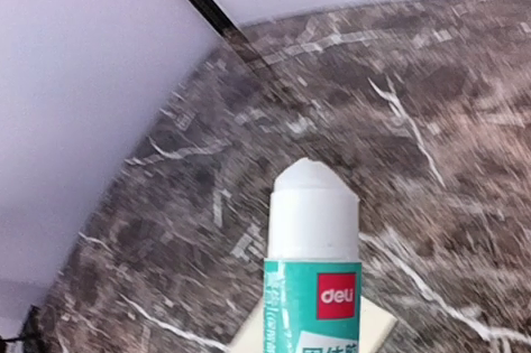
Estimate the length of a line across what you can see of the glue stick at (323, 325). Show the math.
Physical size ≈ 2.1 cm
Opposite edges: (265, 324), (358, 326)
Size in the image = sqrt((358 - 265)^2 + (326 - 324)^2) = 93 px
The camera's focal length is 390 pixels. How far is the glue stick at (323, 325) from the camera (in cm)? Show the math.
Distance = focal length * physical size / size in the image = 390 * 2.1 / 93 = 8.8 cm
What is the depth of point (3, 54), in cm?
47.9
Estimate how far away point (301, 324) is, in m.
0.082
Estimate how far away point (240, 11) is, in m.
0.708
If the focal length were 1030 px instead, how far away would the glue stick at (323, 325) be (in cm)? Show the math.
Distance = focal length * physical size / size in the image = 1030 * 2.1 / 93 = 23.3 cm
